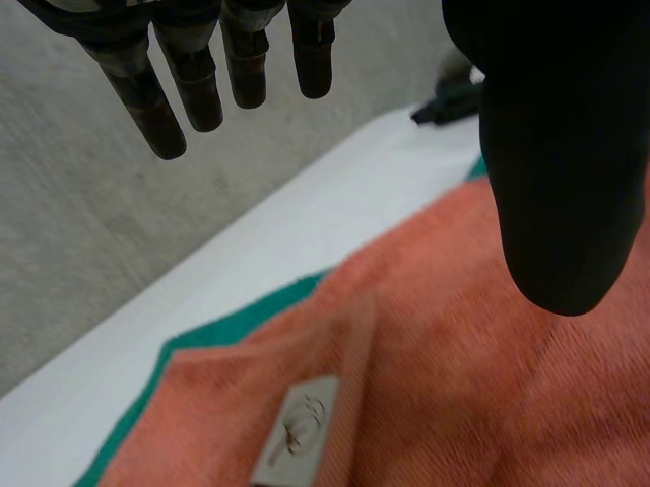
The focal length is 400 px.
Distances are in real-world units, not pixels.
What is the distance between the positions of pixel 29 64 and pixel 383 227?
1.730 ft

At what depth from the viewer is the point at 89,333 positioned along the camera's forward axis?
23.25 inches

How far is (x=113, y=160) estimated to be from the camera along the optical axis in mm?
608

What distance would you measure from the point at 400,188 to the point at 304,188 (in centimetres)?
25.4

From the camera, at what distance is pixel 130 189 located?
626mm

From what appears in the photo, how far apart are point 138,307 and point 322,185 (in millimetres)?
342

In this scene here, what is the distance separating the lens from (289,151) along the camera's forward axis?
81.4cm

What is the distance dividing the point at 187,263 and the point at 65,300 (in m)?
0.179

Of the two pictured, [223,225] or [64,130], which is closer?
[64,130]

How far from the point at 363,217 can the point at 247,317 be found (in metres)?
0.180

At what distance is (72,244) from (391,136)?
21.58 inches

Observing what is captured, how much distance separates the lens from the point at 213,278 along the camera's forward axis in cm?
53.9

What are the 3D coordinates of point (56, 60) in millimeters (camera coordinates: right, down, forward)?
(-379, -263, 555)

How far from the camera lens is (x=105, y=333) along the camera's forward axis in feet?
1.840

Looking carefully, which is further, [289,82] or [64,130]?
[289,82]

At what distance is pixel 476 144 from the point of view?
495 mm

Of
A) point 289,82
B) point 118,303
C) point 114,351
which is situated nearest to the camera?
point 114,351

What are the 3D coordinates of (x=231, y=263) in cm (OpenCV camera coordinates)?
(-13.2, 2.3, 55.6)

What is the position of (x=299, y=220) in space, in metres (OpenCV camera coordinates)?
(-0.038, -0.037, 0.570)

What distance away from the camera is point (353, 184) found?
1.949 feet

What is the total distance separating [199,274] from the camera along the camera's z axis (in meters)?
0.579

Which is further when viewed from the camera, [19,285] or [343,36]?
[343,36]

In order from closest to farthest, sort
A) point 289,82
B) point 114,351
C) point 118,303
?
point 114,351 → point 118,303 → point 289,82
